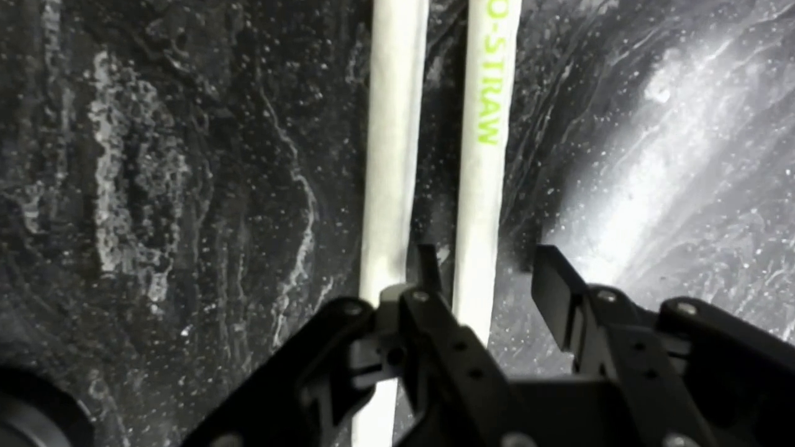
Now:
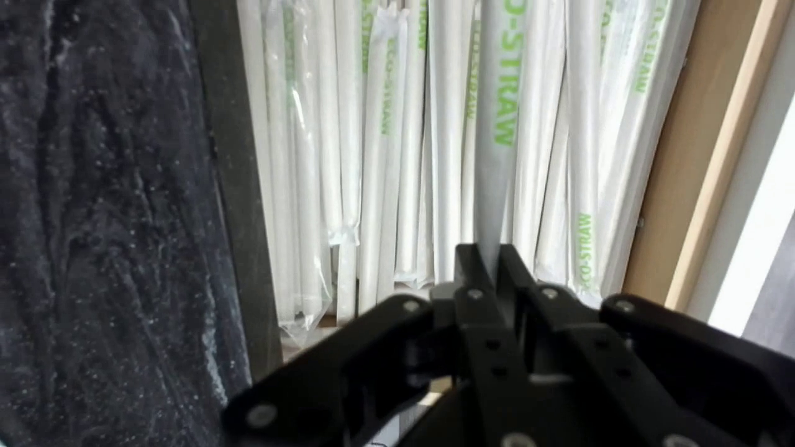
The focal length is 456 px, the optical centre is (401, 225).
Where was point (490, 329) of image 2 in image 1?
on the gripper
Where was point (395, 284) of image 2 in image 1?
hidden
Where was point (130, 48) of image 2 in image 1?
out of view
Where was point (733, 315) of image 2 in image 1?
out of view
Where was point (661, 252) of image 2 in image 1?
out of view
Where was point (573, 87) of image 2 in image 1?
out of view
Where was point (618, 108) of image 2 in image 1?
out of view
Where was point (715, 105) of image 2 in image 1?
out of view
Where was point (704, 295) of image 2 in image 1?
out of view
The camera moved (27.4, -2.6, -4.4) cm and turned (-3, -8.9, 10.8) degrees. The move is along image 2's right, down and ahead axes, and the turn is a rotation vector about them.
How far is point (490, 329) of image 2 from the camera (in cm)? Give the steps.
In image 1: it moves with the camera, so can't triangulate
Depth by eye: about 10.2 cm
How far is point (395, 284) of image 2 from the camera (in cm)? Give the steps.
In image 1: hidden, so can't triangulate
Depth by eye: about 34.6 cm
